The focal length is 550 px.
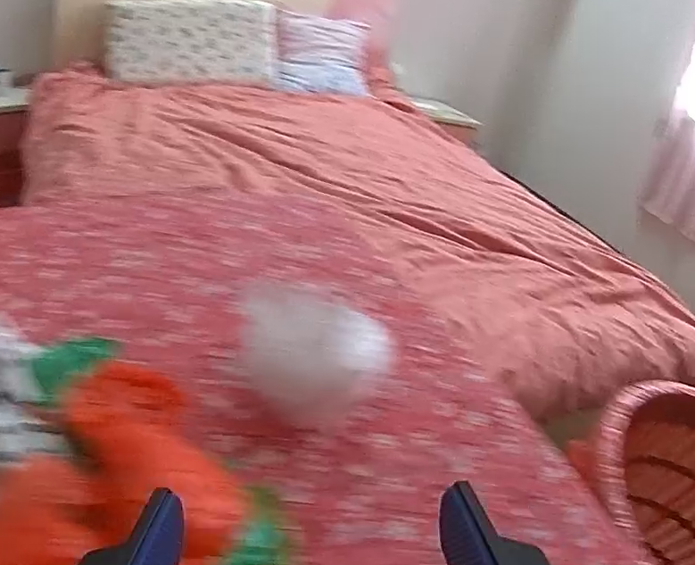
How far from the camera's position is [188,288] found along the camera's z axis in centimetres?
36.2

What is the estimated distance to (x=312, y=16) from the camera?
7.290 feet

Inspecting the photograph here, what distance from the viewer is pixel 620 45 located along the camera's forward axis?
8.245 feet

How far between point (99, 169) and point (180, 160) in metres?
0.205

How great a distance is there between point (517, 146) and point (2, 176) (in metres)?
2.769

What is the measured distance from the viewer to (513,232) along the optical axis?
134.0 cm

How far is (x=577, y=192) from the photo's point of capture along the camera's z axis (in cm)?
286.7

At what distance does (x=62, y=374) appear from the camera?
21.9 centimetres

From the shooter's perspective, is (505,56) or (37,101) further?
(505,56)

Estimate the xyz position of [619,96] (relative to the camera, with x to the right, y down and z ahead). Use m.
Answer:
(1.442, -1.027, 2.568)

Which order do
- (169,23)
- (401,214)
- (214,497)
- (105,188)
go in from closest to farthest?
(214,497), (105,188), (401,214), (169,23)

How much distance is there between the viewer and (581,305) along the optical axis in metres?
1.039

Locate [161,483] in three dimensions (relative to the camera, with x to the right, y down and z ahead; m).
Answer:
(-0.061, 0.064, 0.163)

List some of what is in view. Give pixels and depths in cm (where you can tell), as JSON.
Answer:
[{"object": "clear crumpled bag", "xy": [318, 353]}, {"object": "orange plastic bag", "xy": [139, 492]}, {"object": "green scrap", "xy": [260, 554], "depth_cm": 19.9}]

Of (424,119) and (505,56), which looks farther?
(505,56)

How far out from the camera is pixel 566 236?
1428mm

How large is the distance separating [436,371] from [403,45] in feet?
8.675

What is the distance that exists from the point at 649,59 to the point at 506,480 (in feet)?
9.444
